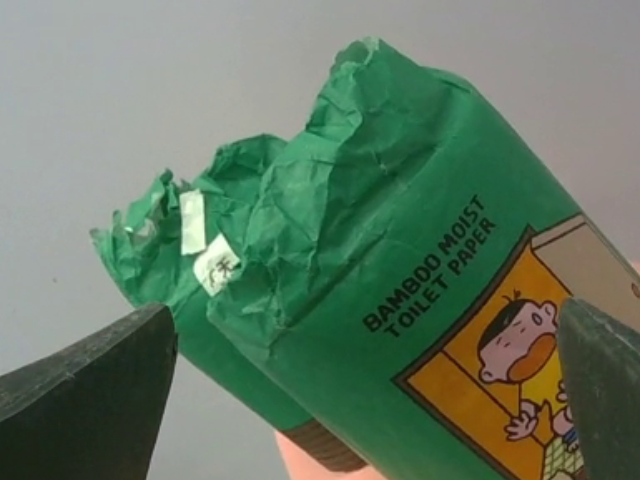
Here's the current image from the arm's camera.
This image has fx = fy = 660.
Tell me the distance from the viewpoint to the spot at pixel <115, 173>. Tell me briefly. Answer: From where the picture was taken, the spot at pixel <115, 173> is about 52.5cm away.
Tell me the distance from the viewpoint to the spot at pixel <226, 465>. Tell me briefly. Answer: From where the picture was taken, the spot at pixel <226, 465> is about 70.0cm away.
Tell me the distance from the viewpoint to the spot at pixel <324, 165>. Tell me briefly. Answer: From where the picture was taken, the spot at pixel <324, 165> is about 15.0cm away.
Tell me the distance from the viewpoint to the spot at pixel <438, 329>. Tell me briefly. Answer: From where the picture was taken, the spot at pixel <438, 329> is about 15.7cm away.
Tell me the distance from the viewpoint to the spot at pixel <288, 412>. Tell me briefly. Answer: From where the picture was taken, the spot at pixel <288, 412> is about 29.0cm away.
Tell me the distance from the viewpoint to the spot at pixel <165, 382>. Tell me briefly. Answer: From where the picture was taken, the spot at pixel <165, 382> is about 14.5cm away.
